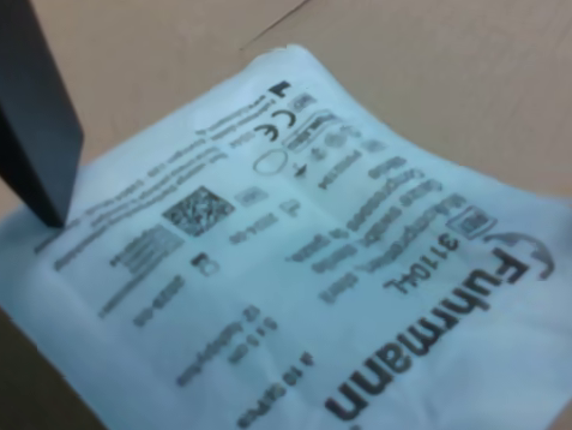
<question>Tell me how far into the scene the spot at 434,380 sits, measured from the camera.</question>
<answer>Approximately 9.7 cm</answer>
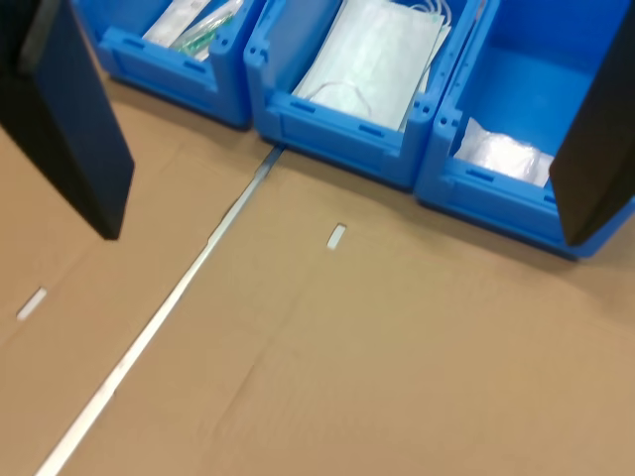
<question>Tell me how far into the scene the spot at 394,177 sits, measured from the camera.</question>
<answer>Approximately 50.9 cm</answer>
